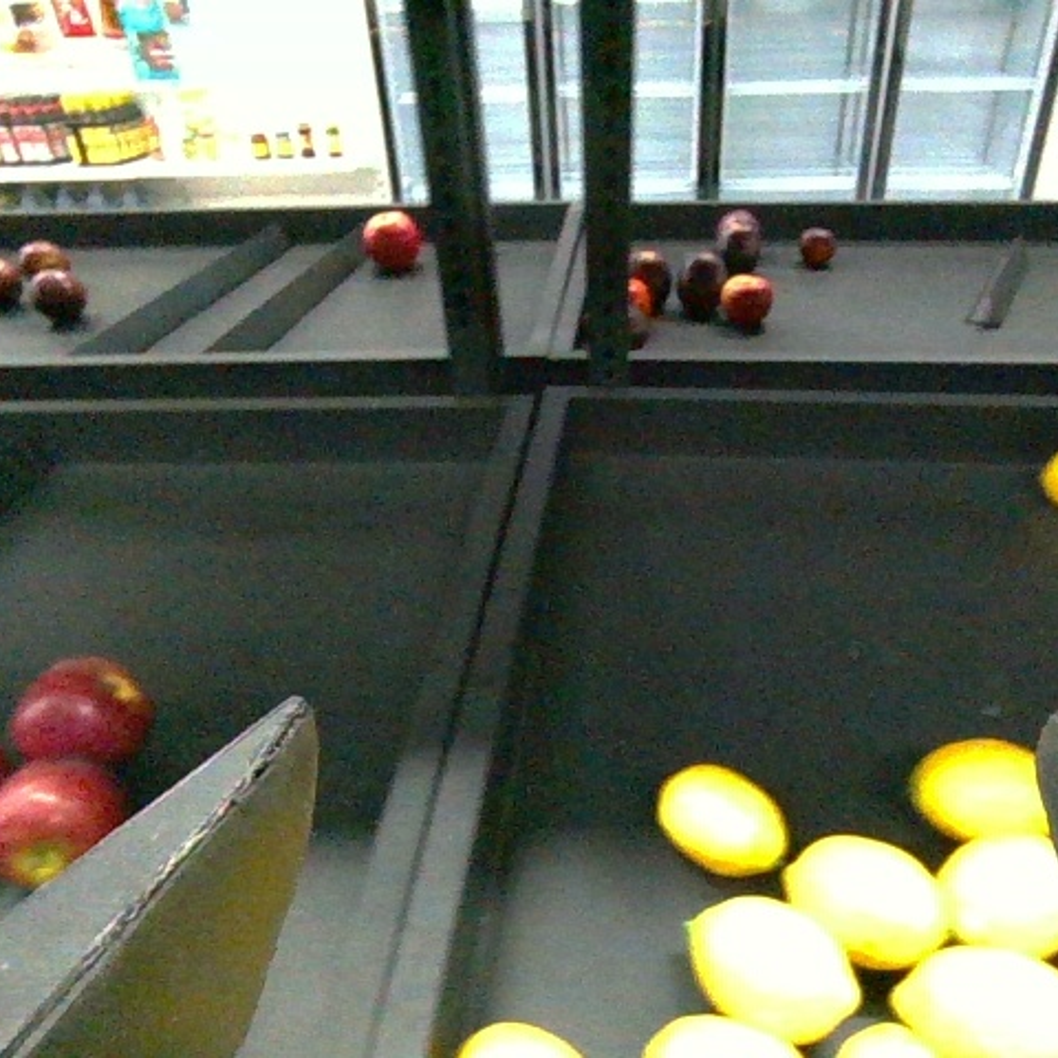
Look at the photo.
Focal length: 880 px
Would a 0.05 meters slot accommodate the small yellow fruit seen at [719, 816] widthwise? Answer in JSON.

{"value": false}

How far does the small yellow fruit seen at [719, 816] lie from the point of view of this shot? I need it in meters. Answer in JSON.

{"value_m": 0.512}

